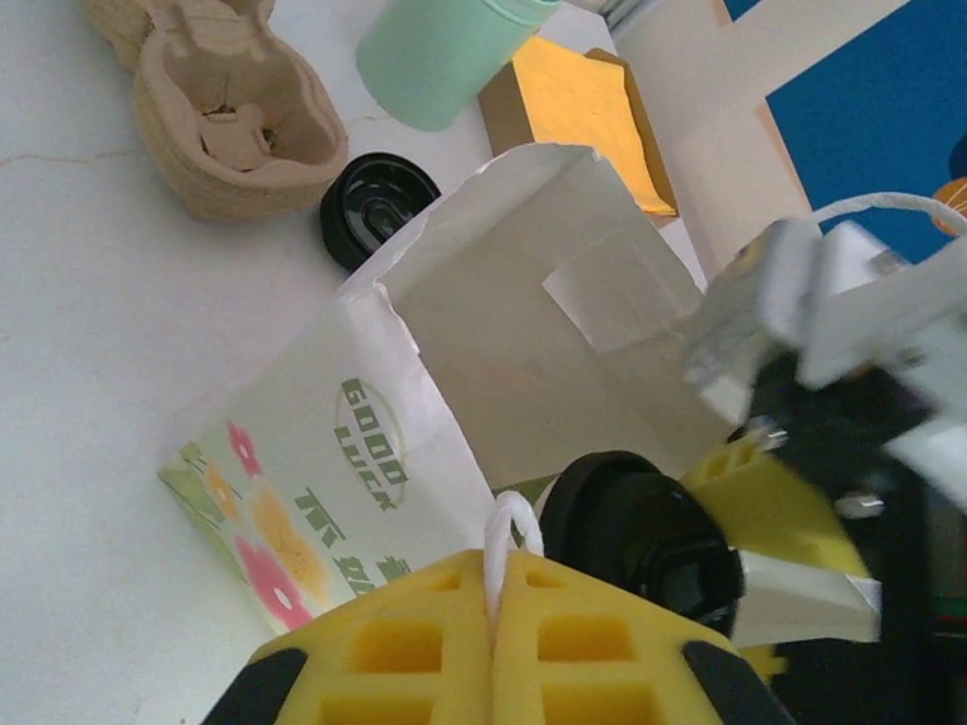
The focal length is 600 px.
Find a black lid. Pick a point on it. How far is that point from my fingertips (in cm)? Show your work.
Where the fingertips would meet: pixel (494, 582), depth ≈ 9.4 cm
Black lid: pixel (381, 189), depth ≈ 43.8 cm
Forward = object depth - fingertip depth = 43.8 - 9.4 = 34.4 cm
Right of the fingertips ≈ -7.8 cm
Down from the fingertips ≈ -16.2 cm
Distance = √(forward² + right² + down²) = √(34.4² + (-7.8)² + (-16.2)²) = 38.8 cm
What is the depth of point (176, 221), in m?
0.374
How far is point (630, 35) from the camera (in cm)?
87.7
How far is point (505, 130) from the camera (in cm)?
56.7
